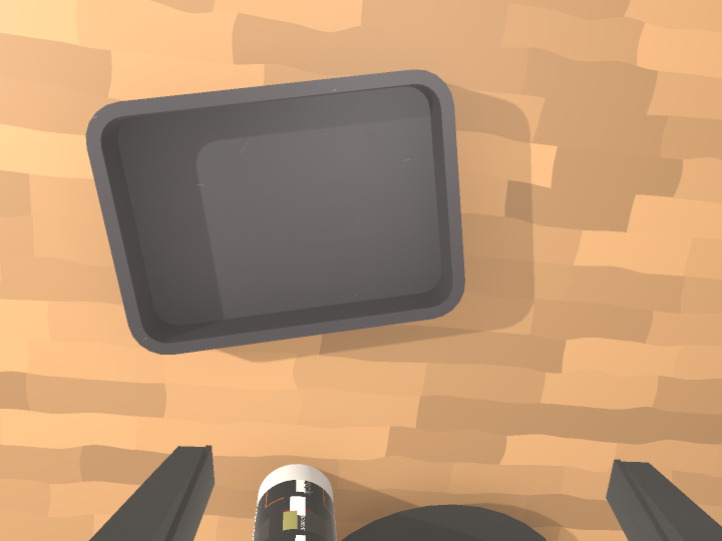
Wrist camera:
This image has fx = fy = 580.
Q1. The tray at (281, 208) is how far from the camera?
A1. 290 mm

Q2. Point (336, 95) is how far from the camera?
A2. 278 mm

Q3. Point (171, 282) is how far from the camera?
A3. 294 mm

Q4. Point (375, 273) is how far from the camera?
A4. 303 mm

Q5. Point (682, 75) is how far from the camera?
A5. 295 mm

Q6. Point (338, 483) is how far from the camera?
A6. 338 mm

Q7. I'd like the distance from the camera to point (611, 234).
A7. 314 mm

Q8. Compute the depth of point (648, 206) in camera coordinates.
A8. 312 mm

